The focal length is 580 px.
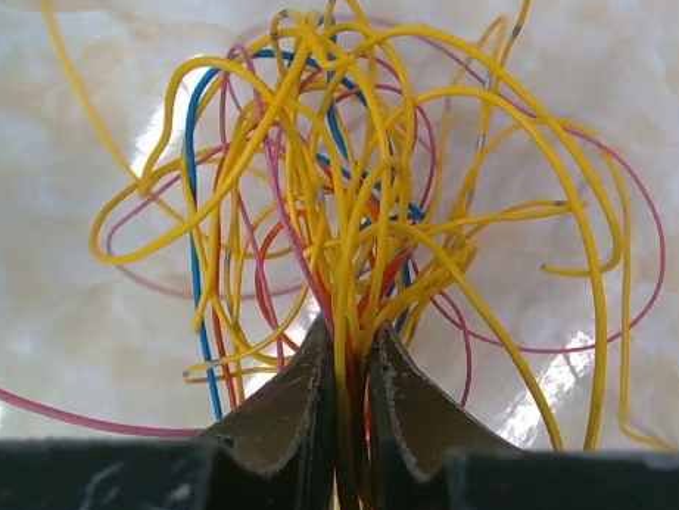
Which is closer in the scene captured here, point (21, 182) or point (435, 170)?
point (435, 170)

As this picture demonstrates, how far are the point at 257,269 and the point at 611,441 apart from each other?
5.47 inches

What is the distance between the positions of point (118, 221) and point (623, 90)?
0.608 feet

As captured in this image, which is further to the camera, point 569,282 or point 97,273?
point 97,273

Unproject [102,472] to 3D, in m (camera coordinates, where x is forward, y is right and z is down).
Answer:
(0.033, -0.013, 0.012)

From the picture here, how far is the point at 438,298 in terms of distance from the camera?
0.664 feet

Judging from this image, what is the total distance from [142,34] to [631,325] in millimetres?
202

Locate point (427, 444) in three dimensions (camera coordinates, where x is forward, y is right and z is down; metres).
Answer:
(0.073, 0.011, 0.024)

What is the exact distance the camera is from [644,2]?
186mm

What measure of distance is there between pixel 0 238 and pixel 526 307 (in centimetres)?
19.8

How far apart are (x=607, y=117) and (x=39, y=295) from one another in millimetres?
217

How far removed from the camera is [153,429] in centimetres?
22.3

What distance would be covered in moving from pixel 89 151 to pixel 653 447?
230 millimetres

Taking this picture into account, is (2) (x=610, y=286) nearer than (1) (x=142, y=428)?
Yes

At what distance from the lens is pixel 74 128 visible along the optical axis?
0.714ft

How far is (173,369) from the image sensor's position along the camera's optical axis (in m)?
0.220

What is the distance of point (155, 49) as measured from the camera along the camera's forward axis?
211 millimetres

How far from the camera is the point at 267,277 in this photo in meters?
0.212

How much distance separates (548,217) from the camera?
0.196 meters

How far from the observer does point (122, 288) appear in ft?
0.721

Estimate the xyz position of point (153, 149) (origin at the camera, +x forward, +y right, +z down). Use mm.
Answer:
(214, -68, -38)
